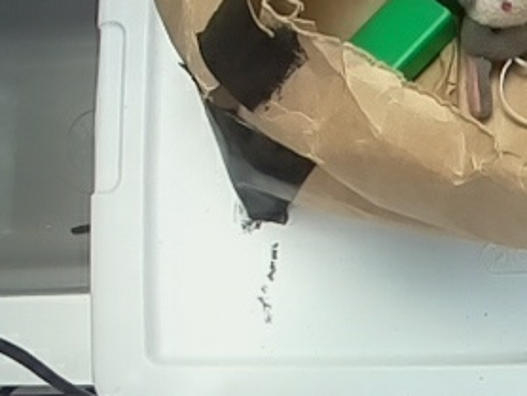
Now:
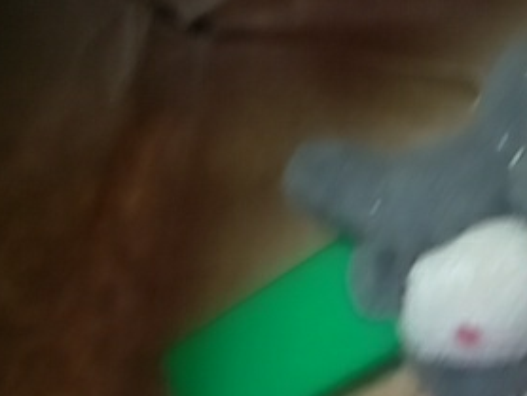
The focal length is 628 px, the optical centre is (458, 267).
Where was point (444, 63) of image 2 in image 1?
out of view
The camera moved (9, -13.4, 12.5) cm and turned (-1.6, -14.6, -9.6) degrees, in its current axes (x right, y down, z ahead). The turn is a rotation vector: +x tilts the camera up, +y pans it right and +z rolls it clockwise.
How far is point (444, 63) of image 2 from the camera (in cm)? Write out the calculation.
Same point in image 1: out of view, so can't triangulate
Estimated depth ≈ 15.4 cm
